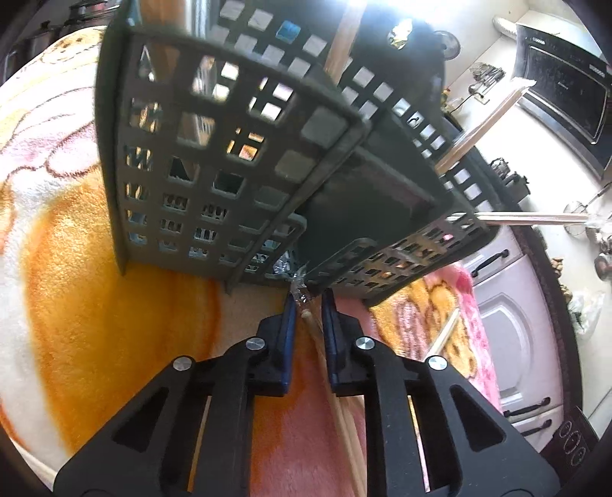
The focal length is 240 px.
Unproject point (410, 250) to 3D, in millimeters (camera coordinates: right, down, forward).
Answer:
(54, 3, 113)

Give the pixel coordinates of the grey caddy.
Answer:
[214,161]

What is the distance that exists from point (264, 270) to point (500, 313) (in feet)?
1.951

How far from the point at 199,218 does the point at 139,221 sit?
0.090 feet

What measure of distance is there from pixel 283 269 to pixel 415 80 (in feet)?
0.437

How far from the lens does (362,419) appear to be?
0.379 feet

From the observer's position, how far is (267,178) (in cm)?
6.4

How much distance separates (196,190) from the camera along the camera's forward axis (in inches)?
2.54

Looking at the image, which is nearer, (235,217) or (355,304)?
(235,217)

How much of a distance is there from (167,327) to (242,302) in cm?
4.3

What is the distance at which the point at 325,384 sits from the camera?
0.120 m

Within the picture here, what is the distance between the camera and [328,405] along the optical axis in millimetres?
113

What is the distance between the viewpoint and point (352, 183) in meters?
0.123

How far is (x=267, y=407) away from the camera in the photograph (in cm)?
9.6

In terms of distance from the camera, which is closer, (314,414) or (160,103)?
(160,103)

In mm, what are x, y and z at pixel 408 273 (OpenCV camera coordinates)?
(65, 18, 138)

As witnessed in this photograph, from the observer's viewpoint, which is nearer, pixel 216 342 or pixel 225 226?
pixel 225 226

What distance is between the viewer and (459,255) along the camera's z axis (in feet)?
0.389
